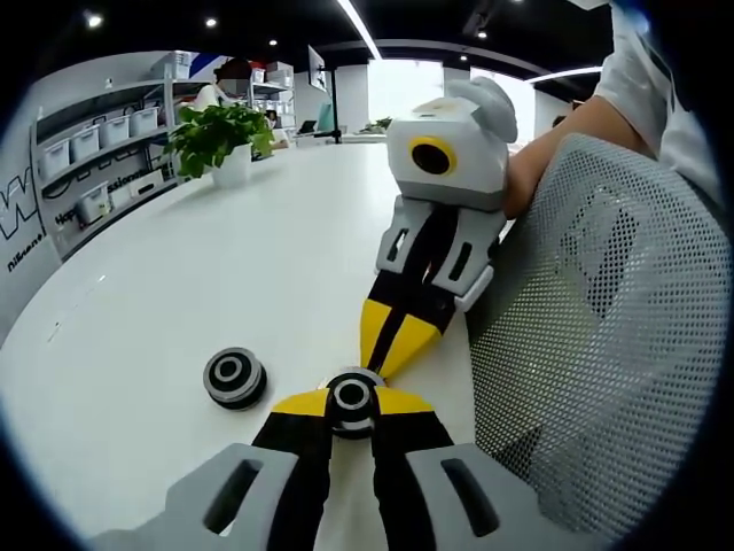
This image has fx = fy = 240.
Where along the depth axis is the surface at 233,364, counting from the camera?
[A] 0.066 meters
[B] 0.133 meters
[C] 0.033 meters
[B]
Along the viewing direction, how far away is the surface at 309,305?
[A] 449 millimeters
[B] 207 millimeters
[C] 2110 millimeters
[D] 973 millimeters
[B]
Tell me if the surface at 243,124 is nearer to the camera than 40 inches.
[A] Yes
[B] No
[A]
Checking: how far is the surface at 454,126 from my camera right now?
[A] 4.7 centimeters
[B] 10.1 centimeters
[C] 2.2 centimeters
[B]
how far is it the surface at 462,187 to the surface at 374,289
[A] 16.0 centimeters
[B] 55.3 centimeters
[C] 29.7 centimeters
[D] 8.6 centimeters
[D]
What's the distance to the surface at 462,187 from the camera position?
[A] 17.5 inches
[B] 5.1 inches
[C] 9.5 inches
[B]
